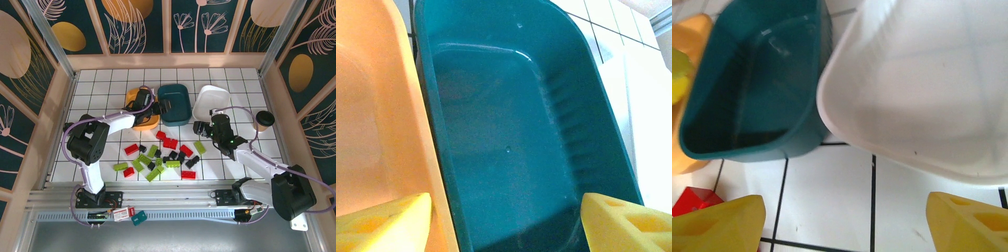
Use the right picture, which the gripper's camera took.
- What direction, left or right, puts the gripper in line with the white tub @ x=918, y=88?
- Hmm, right.
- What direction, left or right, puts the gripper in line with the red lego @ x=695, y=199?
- Hmm, left.
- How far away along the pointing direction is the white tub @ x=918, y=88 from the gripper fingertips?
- About 5.4 inches along the axis.
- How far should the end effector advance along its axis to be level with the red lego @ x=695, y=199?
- 3.7 inches in the pointing direction.
